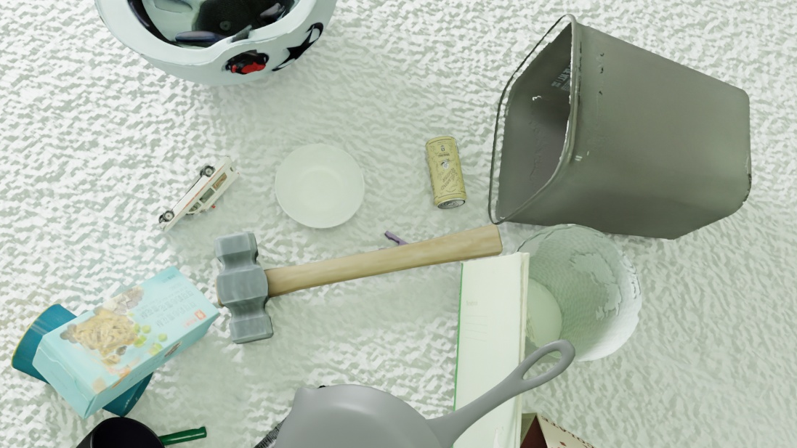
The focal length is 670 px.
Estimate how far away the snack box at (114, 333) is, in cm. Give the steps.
Opposite edges: (52, 387), (195, 286)
Physical size ≈ 17.5 cm
Apparent size = √((195 - 52)² + (387 - 286)²) = 175 px
Distance = focal length · physical size / apparent size = 670 · 17.5 / 175 = 67.0 cm
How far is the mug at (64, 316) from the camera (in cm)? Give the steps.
Opposite edges: (27, 330), (138, 400)
Physical size ≈ 13.7 cm
Apparent size = √((138 - 27)² + (400 - 330)²) = 131 px
Distance = focal length · physical size / apparent size = 670 · 13.7 / 131 = 70.1 cm
